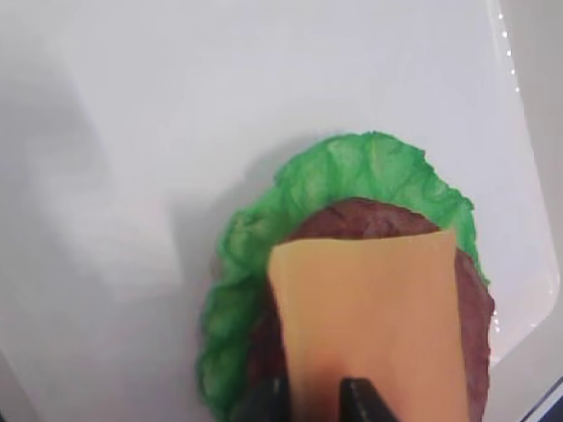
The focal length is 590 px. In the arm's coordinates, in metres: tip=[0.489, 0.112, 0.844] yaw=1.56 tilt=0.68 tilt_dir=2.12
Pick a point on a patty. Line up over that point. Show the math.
Patty: pixel (352, 218)
Where the gripper would land: (217, 366)
Error right in the image ~ 0.028 m
Error up in the image ~ 0.039 m
Image right, in the arm's axes = (cos(yaw), sin(yaw)) = (cos(1.56), sin(1.56)) = (0.011, 1.000)
Image up, in the arm's axes = (-sin(yaw), cos(yaw)) = (-1.000, 0.011)
Move = error right * image right + error up * image up = 0.028 * (0.011, 1.000) + 0.039 * (-1.000, 0.011) = (-0.039, 0.028) m
Target = tip + move = (0.489, 0.112) + (-0.039, 0.028) = (0.450, 0.140) m
Length of the move = sqrt((-0.039)**2 + 0.028**2) = 0.048 m
Lined up already (within 0.02 m)? 0.048 >= 0.02, so no
